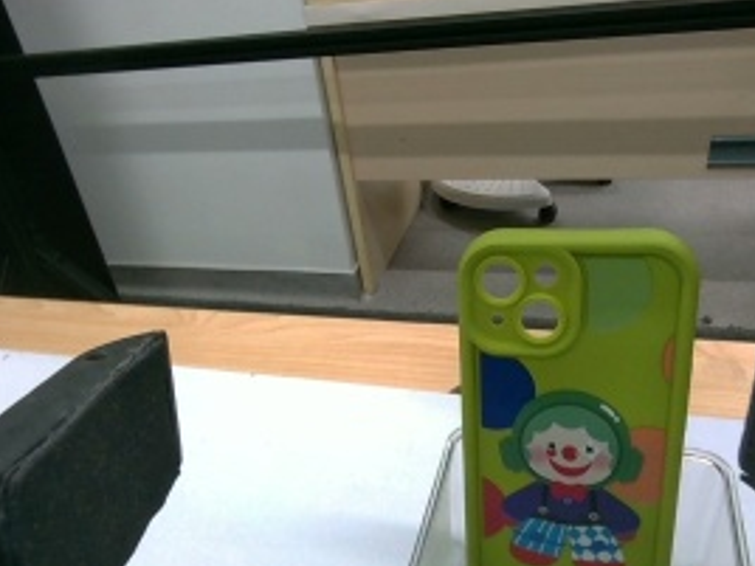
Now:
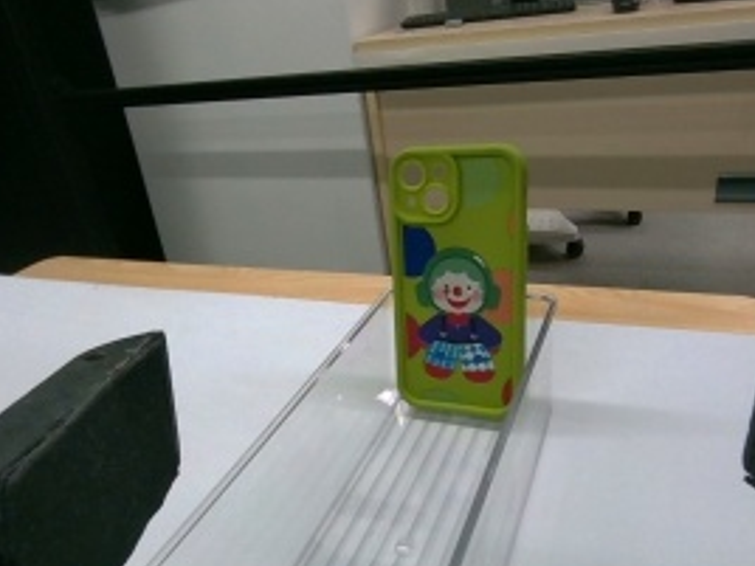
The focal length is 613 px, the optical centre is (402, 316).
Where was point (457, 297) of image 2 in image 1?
[569, 461]
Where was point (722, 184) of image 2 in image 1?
[715, 148]
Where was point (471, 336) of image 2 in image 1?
[590, 515]
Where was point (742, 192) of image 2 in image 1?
[736, 157]
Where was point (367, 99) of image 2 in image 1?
[322, 61]
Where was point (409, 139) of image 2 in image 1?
[371, 105]
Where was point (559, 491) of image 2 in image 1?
out of view
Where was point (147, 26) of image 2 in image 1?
out of view
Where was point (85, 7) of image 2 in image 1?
out of view
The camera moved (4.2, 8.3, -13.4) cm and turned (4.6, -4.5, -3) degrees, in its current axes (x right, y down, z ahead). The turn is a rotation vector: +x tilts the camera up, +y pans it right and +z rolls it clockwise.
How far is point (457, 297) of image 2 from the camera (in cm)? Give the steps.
In image 1: (569, 461)
Lens distortion: small
Without the rotation = (569, 461) rotated by (-4.6, 4.5, 3) degrees = (617, 529)
Parallax in y = 529 - 297 = 232 px
Pixels from centre = 529 - 316 = 213 px
Depth = (focal length * move down - pixels from centre * move ahead) / parallax = (613 * 8.3 - 213 * (-13.4)) / 232 = (5087.9 - (-2854.2)) / 232 = 7942.1 / 232 = 34.2 cm
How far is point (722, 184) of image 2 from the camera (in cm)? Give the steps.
In image 1: (715, 148)
Lens distortion: small
Without the rotation = (715, 148) rotated by (-4.6, 4.5, 3) degrees = (779, 212)
Parallax in x = 779 - 722 = 57 px
Pixels from centre = 779 - 402 = 377 px
Depth = (focal length * move right - pixels from centre * move ahead) / parallax = (613 * 4.2 - 377 * (-13.4)) / 57 = (2574.6 - (-5051.8)) / 57 = 7626.4 / 57 = 133.8 cm
